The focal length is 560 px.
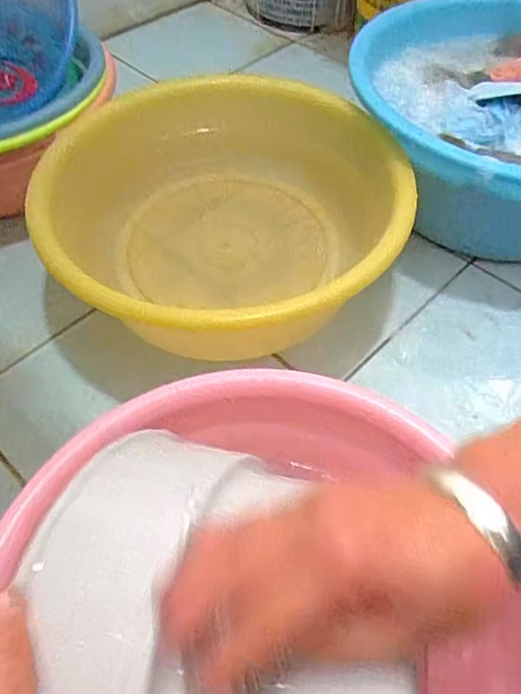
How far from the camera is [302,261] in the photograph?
0.71 m

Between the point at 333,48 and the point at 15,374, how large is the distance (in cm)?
92.7

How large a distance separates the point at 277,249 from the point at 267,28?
0.72 m

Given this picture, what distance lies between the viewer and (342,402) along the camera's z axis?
483mm

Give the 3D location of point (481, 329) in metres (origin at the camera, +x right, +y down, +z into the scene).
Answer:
(0.272, -0.021, 0.684)

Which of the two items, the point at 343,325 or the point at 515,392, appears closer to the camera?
the point at 515,392

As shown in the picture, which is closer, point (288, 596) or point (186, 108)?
point (288, 596)

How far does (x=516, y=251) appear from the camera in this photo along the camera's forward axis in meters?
0.73

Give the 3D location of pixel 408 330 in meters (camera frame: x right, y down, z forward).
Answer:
(0.183, -0.020, 0.687)

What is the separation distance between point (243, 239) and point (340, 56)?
672 millimetres

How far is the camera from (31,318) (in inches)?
27.30

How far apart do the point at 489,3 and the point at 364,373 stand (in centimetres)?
60.1

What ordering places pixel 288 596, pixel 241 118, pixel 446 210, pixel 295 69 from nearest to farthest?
1. pixel 288 596
2. pixel 446 210
3. pixel 241 118
4. pixel 295 69

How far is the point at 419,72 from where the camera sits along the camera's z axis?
766 millimetres

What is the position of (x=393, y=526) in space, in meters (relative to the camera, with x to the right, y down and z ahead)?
(0.053, 0.071, 0.220)

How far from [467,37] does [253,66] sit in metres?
0.51

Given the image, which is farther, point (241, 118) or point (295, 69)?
point (295, 69)

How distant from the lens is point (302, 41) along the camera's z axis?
1.17 meters

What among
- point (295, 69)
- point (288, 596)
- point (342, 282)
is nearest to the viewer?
point (288, 596)

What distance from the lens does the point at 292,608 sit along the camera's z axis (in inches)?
8.45

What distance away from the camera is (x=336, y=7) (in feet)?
3.45

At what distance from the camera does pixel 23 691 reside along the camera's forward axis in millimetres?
236

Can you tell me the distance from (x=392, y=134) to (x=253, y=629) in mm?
555
